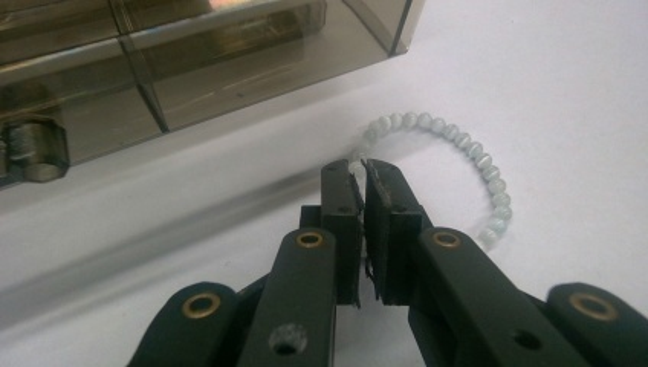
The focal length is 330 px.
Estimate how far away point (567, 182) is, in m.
0.124
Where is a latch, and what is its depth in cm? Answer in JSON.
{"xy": [31, 144], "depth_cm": 6.5}
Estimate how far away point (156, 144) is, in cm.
12.7
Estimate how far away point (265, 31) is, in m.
0.076
